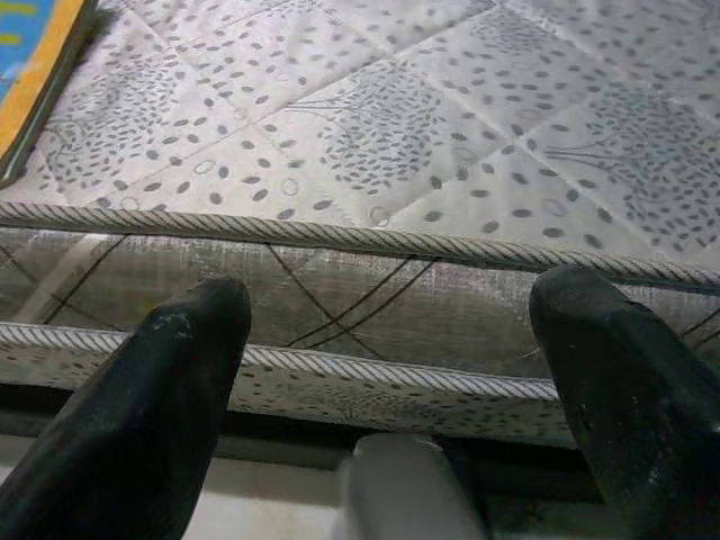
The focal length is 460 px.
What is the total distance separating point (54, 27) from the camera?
27.6 centimetres

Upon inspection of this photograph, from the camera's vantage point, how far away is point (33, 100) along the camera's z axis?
0.831 ft

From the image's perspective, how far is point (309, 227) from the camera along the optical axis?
0.694 feet

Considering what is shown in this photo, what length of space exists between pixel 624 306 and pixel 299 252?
15.4cm

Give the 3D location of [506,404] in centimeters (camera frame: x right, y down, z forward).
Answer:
(7.8, 7.1, 24.5)

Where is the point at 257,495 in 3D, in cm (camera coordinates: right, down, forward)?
(-12.3, 26.3, 53.4)

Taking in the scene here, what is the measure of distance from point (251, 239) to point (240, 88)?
0.108 meters

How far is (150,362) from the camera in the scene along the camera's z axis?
0.204 feet

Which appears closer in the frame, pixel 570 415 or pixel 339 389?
pixel 570 415

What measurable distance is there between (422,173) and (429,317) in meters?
0.072

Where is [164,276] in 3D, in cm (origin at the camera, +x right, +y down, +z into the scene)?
(-9.4, 0.2, 21.6)

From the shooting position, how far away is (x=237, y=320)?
0.095 m

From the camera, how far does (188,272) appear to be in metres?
0.214

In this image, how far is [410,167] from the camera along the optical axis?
228 millimetres

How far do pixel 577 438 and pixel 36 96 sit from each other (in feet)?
1.019

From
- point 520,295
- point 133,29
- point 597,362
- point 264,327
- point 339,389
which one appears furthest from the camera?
point 133,29

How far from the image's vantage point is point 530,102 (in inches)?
9.87

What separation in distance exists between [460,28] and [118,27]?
22.7 centimetres

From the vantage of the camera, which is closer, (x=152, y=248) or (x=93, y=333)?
(x=152, y=248)

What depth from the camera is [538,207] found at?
214mm

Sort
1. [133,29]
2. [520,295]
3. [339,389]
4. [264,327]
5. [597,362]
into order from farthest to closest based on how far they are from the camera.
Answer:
[133,29], [339,389], [264,327], [520,295], [597,362]

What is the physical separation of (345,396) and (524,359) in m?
0.109
